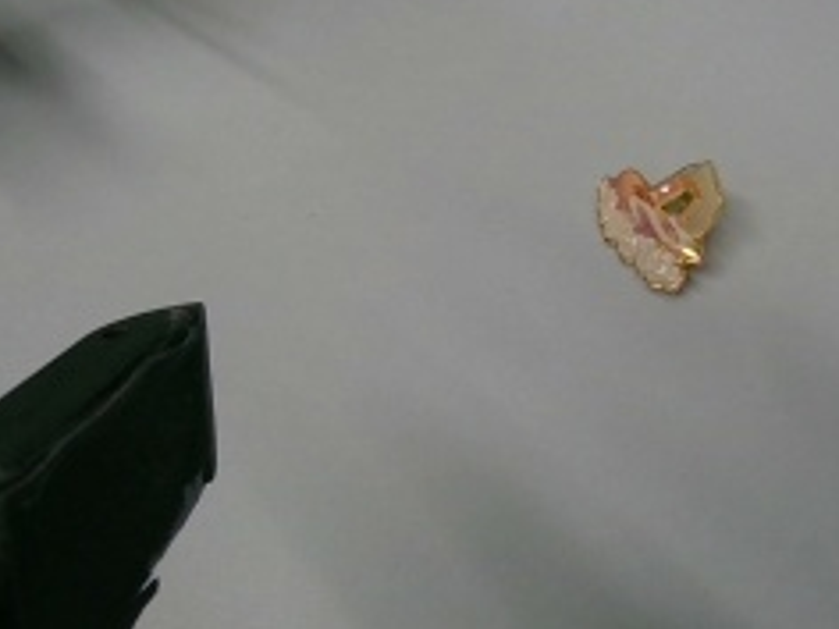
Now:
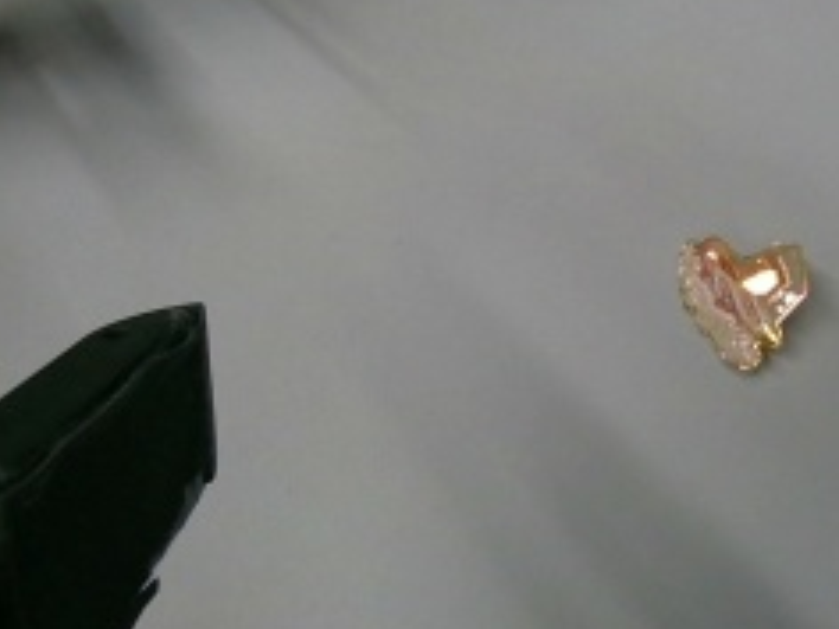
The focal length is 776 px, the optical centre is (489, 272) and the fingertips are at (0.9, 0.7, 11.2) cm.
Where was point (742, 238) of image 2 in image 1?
[656, 165]
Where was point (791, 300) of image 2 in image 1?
[707, 216]
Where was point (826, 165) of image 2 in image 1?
[734, 99]
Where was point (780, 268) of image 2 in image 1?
[695, 186]
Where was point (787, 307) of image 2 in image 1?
[704, 224]
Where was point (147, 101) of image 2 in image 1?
[49, 111]
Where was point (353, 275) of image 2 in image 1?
[266, 252]
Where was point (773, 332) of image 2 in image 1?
[693, 250]
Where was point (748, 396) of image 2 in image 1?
[672, 315]
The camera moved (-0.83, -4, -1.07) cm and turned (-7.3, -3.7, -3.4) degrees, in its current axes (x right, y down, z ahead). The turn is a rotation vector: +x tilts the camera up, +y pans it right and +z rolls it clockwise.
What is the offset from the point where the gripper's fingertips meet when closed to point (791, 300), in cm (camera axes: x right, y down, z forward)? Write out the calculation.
Same point in image 1: (707, 216)
Lens distortion: small
Without the rotation = (707, 216) rotated by (7.3, 3.7, 3.4) degrees = (772, 128)
Parallax in y = 128 - 300 = -172 px
Pixels from centre = 128 - 272 = -144 px
Depth = (focal length * move down - pixels from centre * move ahead) / parallax = (776 * (-4) - (-144) * (-1.07)) / (-172) = (-3104 - 154.08) / (-172) = -3258.08 / (-172) = 18.9 cm
Right of the camera = (x - centre x) * depth / focal length = (791 - 489) * 18.9 / 776 = 7.4 cm
Down from the camera = (y - centre y) * depth / focal length = (300 - 272) * 18.9 / 776 = 0.7 cm
From the fingertips = (right, down, depth) - fingertips = (7.4, 0.7, 18.9) - (0.9, 0.7, 11.2) = (6.5, 0.0, 7.7) cm
Between the fingers? no
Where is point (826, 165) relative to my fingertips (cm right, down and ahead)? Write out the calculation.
Same point in image 1: (734, 99)
Lens distortion: small
Without the rotation = (734, 99) rotated by (7.3, 3.7, 3.4) degrees = (814, 4)
Parallax in y = 4 - 165 = -161 px
Pixels from centre = 4 - 272 = -268 px
Depth = (focal length * move down - pixels from centre * move ahead) / parallax = (776 * (-4) - (-268) * (-1.07)) / (-161) = (-3104 - 286.76) / (-161) = -3390.76 / (-161) = 21.1 cm
Right of the camera = (x - centre x) * depth / focal length = (826 - 489) * 21.1 / 776 = 9.2 cm
Down from the camera = (y - centre y) * depth / focal length = (165 - 272) * 21.1 / 776 = -2.9 cm
From the fingertips = (right, down, depth) - fingertips = (9.2, -2.9, 21.1) - (0.9, 0.7, 11.2) = (8.3, -3.6, 9.9) cm
Between the fingers? no
